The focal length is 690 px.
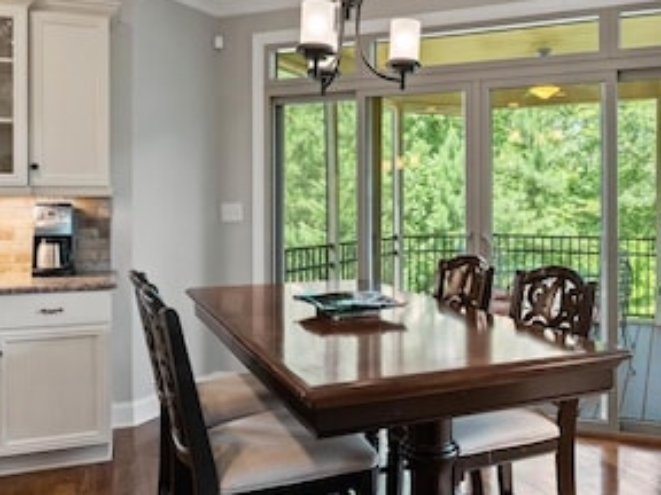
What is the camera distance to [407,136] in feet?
13.8

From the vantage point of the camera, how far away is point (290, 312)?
2.37 meters

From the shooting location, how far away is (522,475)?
10.7 ft

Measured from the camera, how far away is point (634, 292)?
366 cm

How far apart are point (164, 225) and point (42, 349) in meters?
1.12

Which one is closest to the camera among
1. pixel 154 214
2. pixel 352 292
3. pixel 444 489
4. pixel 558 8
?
pixel 444 489

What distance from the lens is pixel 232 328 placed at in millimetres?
2103

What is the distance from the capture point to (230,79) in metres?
4.66

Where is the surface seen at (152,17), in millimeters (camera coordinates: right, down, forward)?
(-1061, -1405, 4190)

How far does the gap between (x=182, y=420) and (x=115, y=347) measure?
2.55m

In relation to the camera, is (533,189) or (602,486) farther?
(533,189)

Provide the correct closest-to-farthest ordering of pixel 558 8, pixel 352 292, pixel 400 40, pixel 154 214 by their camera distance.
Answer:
pixel 400 40, pixel 352 292, pixel 558 8, pixel 154 214

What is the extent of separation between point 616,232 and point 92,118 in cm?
291

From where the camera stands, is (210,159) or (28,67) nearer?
(28,67)

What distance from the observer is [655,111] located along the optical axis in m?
3.53

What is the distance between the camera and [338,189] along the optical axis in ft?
14.8

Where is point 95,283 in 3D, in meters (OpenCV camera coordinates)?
(-1.14, 0.16, 3.55)

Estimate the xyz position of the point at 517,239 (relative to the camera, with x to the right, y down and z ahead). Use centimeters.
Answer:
(110, -5, 392)

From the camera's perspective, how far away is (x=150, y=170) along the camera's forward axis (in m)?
4.26

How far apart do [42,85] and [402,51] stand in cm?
226

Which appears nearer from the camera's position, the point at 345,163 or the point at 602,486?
the point at 602,486

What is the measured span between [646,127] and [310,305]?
2236 millimetres

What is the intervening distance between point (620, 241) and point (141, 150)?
2824 mm
